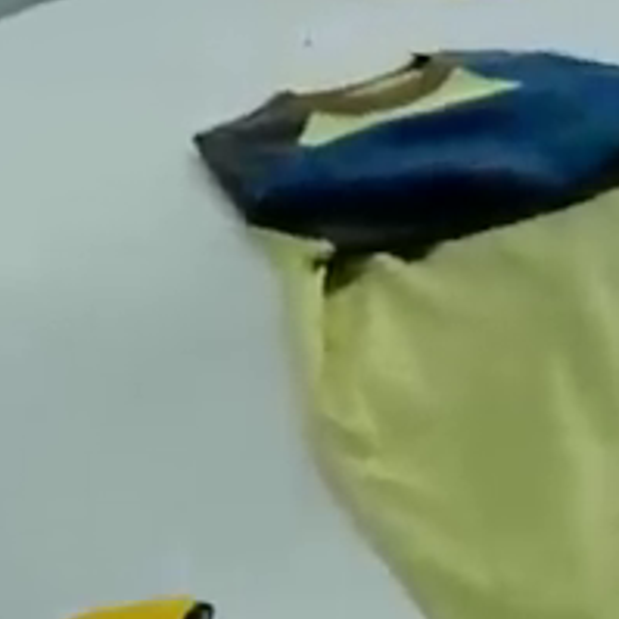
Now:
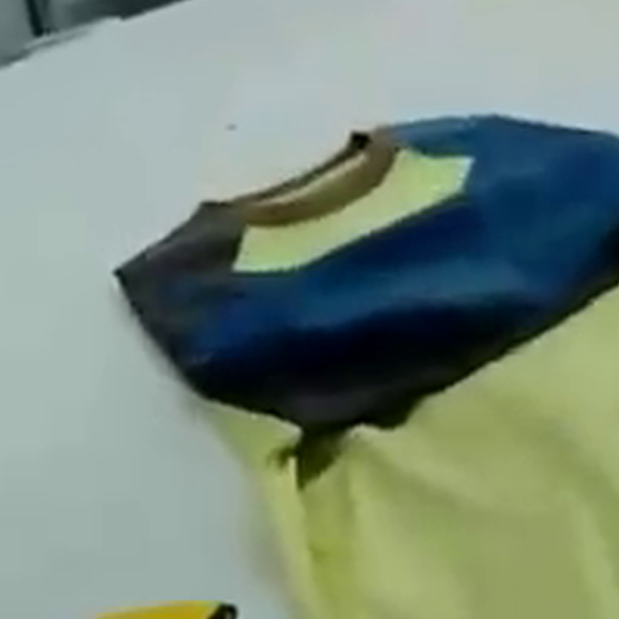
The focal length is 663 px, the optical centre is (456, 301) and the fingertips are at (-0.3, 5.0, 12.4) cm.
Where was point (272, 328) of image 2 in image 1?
[323, 176]
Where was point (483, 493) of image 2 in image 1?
[479, 313]
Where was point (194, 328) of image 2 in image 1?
[255, 174]
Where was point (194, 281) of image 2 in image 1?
[262, 149]
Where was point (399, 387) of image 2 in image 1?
[424, 229]
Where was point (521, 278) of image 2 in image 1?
[542, 161]
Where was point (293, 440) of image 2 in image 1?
[327, 252]
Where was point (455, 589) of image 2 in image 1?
[443, 379]
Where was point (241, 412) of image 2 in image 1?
[285, 236]
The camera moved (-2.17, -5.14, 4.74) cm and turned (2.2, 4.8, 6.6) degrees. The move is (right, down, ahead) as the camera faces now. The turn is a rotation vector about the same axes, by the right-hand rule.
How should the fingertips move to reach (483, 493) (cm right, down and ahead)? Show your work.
In image 1: (479, 313)
Lens distortion: small
Corrected for the turn = (479, 313) rotated by (-2.2, -4.8, -6.6) degrees = (426, 339)
Disparity in y = 339 - 493 = -154 px
Pixels from centre = 339 - 301 = 38 px
Depth = (focal length * move down - pixels from centre * move ahead) / disparity = (663 * (-5.14) - 38 * 4.74) / (-154) = (-3407.82 - 180.12) / (-154) = -3587.94 / (-154) = 23.3 cm
Right of the camera ~ 1.0 cm
Down from the camera ~ 6.9 cm
From the fingertips = (right, down, depth) - fingertips = (1.0, 6.9, 23.3) - (-0.3, 5.0, 12.4) = (1.3, 1.9, 10.9) cm
Is that point where the fingertips would close? no
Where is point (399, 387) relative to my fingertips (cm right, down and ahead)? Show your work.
In image 1: (424, 229)
Lens distortion: small
Corrected for the turn = (424, 229) rotated by (-2.2, -4.8, -6.6) degrees = (362, 262)
Disparity in y = 262 - 387 = -125 px
Pixels from centre = 262 - 301 = -39 px
Depth = (focal length * move down - pixels from centre * move ahead) / disparity = (663 * (-5.14) - (-39) * 4.74) / (-125) = (-3407.82 - (-184.86)) / (-125) = -3222.96 / (-125) = 25.8 cm
Right of the camera = (x - centre x) * depth / focal length = (399 - 456) * 25.8 / 663 = -2.2 cm
Down from the camera = (y - centre y) * depth / focal length = (387 - 301) * 25.8 / 663 = 3.3 cm
From the fingertips = (right, down, depth) - fingertips = (-2.2, 3.3, 25.8) - (-0.3, 5.0, 12.4) = (-1.9, -1.7, 13.4) cm
Is that point where the fingertips would close? no
